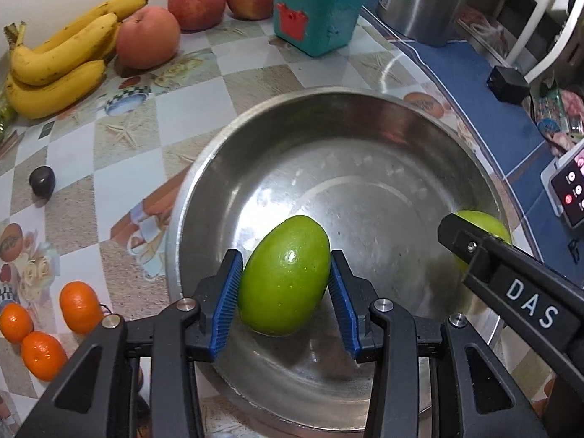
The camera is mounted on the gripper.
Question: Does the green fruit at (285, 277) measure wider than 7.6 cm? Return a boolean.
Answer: False

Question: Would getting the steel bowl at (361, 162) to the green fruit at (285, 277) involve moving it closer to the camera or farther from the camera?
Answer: Closer

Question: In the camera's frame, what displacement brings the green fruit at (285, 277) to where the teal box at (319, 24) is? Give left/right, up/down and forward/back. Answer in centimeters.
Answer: Right: 3.5 cm; up: 19.1 cm; forward: 11.3 cm

